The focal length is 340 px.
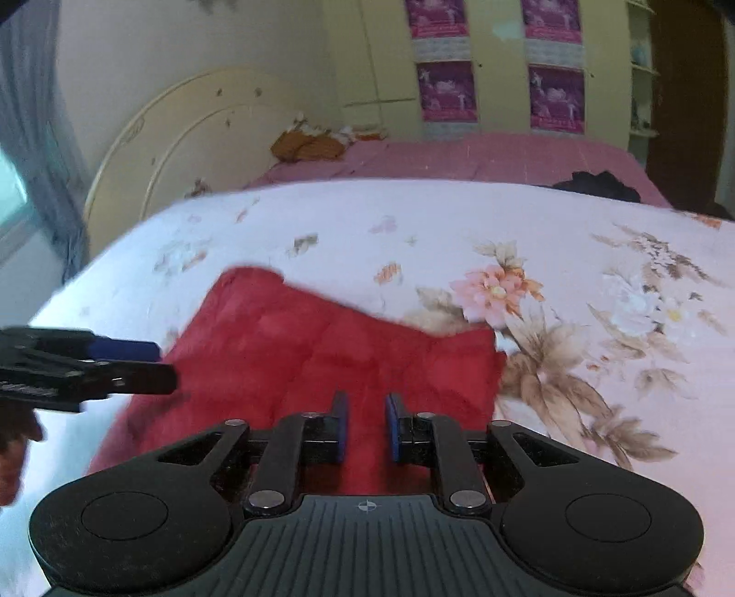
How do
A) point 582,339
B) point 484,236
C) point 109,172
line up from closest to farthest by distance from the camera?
point 582,339 → point 484,236 → point 109,172

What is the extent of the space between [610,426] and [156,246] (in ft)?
2.235

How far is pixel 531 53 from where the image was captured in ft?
4.872

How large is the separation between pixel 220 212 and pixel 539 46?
85.50 inches

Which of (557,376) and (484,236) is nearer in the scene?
(557,376)

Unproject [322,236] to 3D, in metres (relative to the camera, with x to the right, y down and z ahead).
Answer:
(-0.060, -0.104, 0.430)

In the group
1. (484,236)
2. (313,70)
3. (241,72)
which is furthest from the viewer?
(313,70)

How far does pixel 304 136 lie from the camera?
1.652m

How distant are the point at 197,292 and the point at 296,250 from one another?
5.34 inches

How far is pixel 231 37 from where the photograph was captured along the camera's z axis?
3.763 ft

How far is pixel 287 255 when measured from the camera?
419 mm

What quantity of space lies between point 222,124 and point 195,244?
1.125 metres

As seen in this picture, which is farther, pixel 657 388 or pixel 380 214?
pixel 380 214

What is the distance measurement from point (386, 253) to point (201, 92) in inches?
52.84

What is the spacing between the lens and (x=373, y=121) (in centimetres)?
220.9

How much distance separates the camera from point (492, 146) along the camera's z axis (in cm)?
145.3

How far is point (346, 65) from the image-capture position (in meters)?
1.937

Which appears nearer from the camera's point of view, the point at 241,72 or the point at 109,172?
the point at 109,172

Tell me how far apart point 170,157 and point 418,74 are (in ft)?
5.528

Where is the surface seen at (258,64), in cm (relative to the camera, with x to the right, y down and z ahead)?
(-57.5, -132.4, 136.6)

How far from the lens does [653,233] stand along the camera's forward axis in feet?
1.062

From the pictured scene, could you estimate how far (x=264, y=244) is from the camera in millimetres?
448

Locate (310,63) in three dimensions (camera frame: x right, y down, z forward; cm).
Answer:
(-37.4, -161.7, 172.3)
